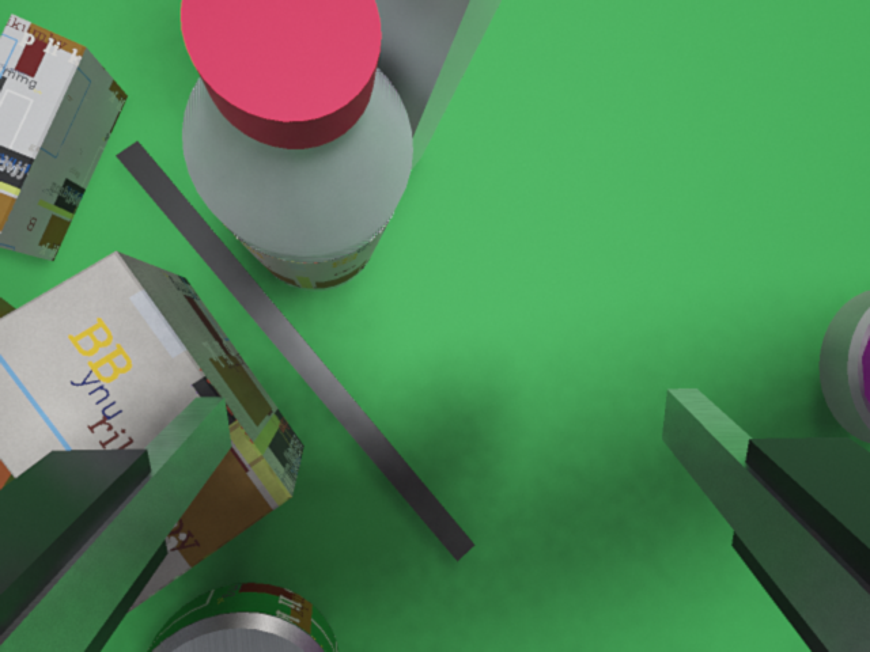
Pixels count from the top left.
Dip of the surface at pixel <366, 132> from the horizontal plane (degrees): 66 degrees
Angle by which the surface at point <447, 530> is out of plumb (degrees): 90 degrees
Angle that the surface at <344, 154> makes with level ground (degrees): 67 degrees
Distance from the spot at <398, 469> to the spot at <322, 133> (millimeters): 191mm
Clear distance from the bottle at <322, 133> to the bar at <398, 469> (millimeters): 8mm
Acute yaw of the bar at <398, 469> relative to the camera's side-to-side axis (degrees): 51 degrees
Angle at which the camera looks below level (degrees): 79 degrees
